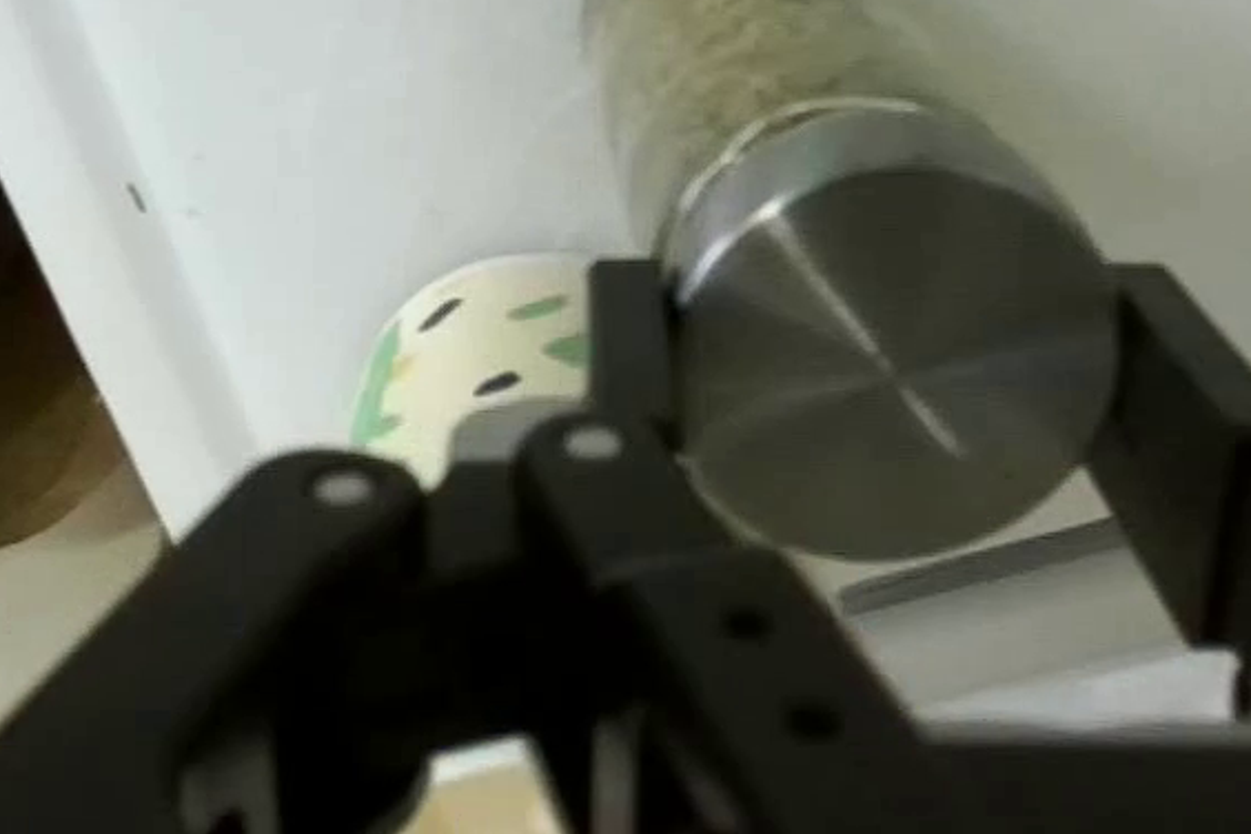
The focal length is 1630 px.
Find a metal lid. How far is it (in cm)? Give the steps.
Pixel: (890, 280)
Edges: (882, 117), (910, 555)
Span in the image = √((910 - 882)² + (555 - 117)²) = 439 px
True span ≈ 4.2 cm
Distance from the camera = focal length · true span / span in the image = 1630 · 4.2 / 439 = 15.6 cm
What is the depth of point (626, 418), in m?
0.131
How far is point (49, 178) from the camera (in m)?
0.249
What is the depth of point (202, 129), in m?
0.246
